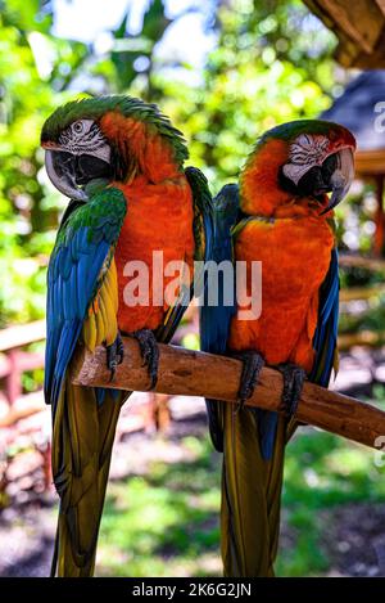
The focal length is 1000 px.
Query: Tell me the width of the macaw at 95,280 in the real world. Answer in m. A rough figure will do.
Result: 0.2
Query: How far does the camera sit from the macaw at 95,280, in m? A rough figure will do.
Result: 1.3
